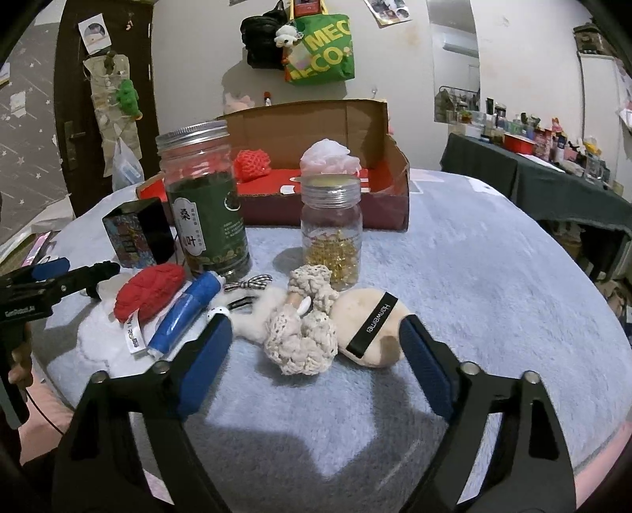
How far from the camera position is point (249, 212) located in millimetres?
257

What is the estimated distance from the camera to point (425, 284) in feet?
0.564

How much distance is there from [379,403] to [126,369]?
16.1 cm

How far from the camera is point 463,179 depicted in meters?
0.406

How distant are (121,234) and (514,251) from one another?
416mm

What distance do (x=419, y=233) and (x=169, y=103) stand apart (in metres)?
1.728

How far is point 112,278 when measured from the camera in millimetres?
175

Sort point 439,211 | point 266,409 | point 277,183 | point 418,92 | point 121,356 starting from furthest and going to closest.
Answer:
point 418,92 > point 277,183 > point 439,211 > point 121,356 > point 266,409

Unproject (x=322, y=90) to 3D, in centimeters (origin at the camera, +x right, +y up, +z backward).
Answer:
(4.8, 85.0, -108.7)

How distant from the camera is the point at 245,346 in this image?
138 millimetres

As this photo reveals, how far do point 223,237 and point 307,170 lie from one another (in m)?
0.243

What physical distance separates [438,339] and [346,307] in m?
0.062

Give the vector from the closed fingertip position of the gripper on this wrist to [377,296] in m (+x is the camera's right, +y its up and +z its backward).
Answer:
(0.039, 0.008, -0.020)

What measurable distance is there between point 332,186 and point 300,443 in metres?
0.141

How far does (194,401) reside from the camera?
2.52 inches

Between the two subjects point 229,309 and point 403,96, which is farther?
point 403,96

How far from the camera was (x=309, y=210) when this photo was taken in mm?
156

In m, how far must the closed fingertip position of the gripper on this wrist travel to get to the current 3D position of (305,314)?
0.023

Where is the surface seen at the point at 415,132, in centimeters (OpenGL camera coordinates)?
(54.9, 64.7, -112.7)

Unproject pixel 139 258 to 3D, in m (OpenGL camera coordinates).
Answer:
(-0.184, -0.007, -0.210)

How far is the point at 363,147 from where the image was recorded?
431mm

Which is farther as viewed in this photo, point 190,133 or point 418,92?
point 418,92

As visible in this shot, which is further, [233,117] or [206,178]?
[233,117]

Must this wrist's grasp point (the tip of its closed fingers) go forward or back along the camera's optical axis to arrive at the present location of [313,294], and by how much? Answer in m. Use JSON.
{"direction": "forward", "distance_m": 0.025}

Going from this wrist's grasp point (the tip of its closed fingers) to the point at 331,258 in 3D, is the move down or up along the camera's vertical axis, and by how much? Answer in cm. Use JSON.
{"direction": "up", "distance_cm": 3.2}

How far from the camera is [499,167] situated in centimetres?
63.3

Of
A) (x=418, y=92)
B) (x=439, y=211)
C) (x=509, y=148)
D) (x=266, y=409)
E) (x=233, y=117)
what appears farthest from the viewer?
(x=418, y=92)
